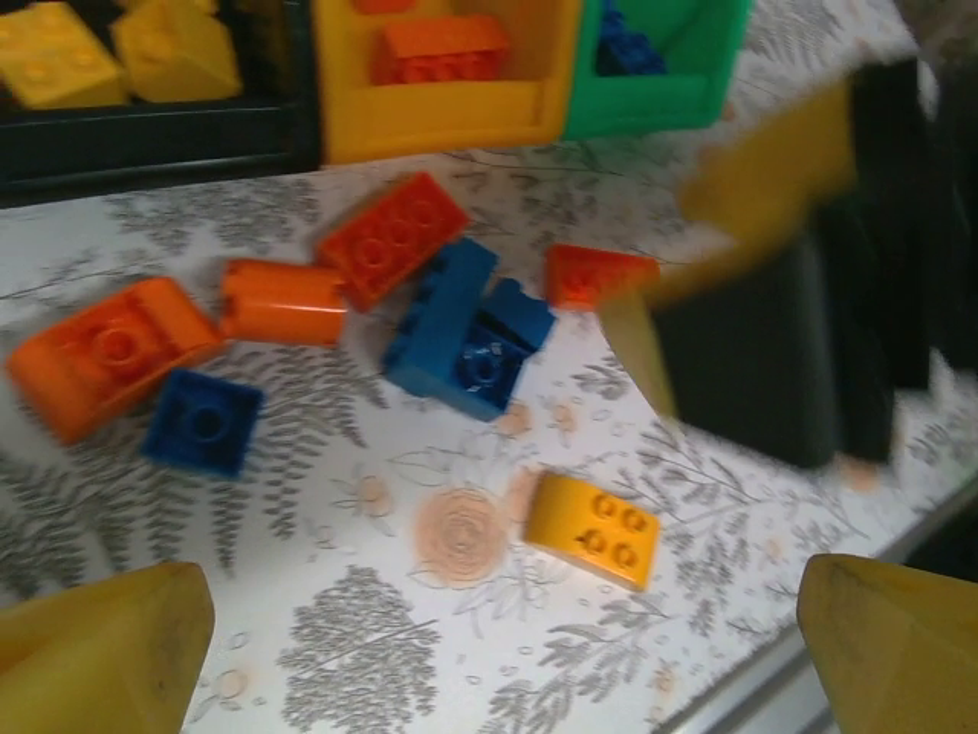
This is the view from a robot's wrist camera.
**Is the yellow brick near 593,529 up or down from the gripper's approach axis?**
For pointing at the yellow brick near 593,529, the required vertical shift in gripper coordinates is down.

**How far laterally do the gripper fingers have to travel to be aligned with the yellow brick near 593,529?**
Roughly 4.0 cm to the right for the yellow brick near 593,529.

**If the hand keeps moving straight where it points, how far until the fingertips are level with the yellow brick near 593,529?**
13.0 cm along the approach axis.

